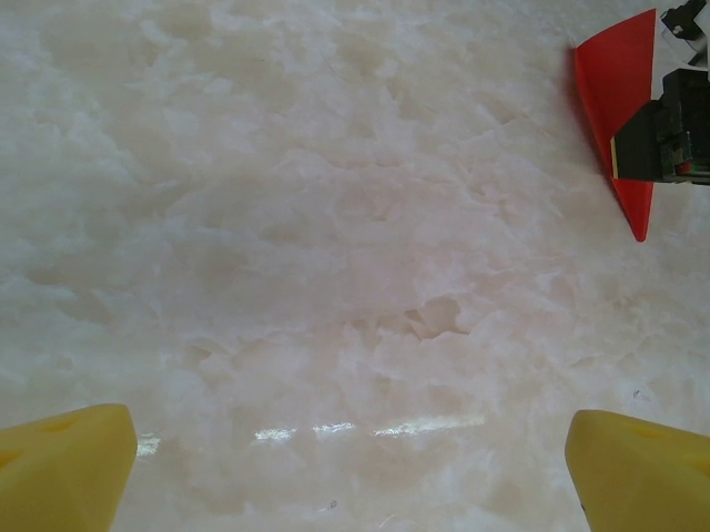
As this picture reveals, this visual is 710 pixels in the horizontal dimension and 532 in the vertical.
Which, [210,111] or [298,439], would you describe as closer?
[298,439]

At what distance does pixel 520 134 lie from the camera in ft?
1.19

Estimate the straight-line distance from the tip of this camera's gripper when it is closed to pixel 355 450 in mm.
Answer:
168

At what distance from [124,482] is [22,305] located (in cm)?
19.0

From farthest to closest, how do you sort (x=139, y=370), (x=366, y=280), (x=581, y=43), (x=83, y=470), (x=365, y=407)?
1. (x=581, y=43)
2. (x=366, y=280)
3. (x=365, y=407)
4. (x=139, y=370)
5. (x=83, y=470)

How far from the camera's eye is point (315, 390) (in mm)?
253

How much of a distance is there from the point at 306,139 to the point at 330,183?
0.04m

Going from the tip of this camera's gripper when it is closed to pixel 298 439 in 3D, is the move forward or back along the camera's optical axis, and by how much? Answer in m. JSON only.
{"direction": "forward", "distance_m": 0.148}

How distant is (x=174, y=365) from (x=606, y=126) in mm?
371

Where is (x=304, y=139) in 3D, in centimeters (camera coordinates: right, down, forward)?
(-3.0, -9.1, 30.5)

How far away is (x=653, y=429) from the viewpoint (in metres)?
0.08

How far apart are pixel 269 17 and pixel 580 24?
1.039ft

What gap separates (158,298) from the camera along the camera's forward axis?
247 mm

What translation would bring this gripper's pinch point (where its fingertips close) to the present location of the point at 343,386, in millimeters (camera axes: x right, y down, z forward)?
(-3, 34, 164)

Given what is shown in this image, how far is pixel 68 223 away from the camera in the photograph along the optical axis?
0.25 metres

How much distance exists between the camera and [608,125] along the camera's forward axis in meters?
0.35

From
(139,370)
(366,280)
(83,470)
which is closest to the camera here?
(83,470)

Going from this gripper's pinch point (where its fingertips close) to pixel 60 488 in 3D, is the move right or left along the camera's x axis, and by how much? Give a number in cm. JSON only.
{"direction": "left", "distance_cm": 4.8}

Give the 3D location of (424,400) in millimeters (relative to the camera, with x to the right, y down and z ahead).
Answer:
(47, 80, 267)

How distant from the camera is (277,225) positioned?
0.918ft

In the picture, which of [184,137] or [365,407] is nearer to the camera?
[365,407]

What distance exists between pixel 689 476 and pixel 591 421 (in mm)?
22

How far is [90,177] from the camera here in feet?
0.85

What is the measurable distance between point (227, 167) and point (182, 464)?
0.584ft

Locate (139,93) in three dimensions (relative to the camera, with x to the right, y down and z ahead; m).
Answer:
(-0.138, -0.116, 0.285)

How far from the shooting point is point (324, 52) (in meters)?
0.34

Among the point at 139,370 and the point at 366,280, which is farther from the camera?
the point at 366,280
